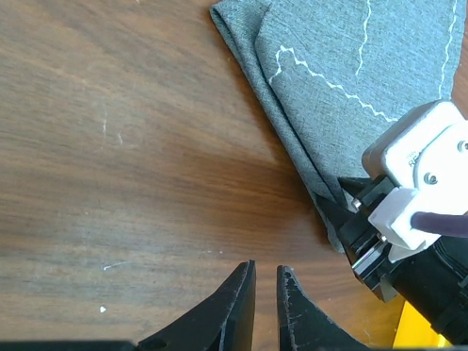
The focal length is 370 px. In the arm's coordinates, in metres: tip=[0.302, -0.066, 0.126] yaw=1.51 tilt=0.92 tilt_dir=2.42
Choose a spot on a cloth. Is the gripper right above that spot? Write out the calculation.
Cloth: at (339, 57)
Going straight down, the gripper lands at: (157, 224)
Offset right in the picture ~ 0.162 m
Offset up in the picture ~ 0.127 m
Picture right, in the arm's axes = (cos(yaw), sin(yaw)) = (cos(1.51), sin(1.51)) = (0.061, 0.998)
Picture up, in the arm's axes = (-sin(yaw), cos(yaw)) = (-0.998, 0.061)
Move = offset right * picture right + offset up * picture up = 0.162 * (0.061, 0.998) + 0.127 * (-0.998, 0.061) = (-0.117, 0.169) m
Goal = tip + move = (0.302, -0.066) + (-0.117, 0.169) = (0.185, 0.103) m
Distance to move = sqrt((-0.117)**2 + 0.169**2) = 0.206 m
Lined up (within 0.02 m)? 0.206 >= 0.02, so no
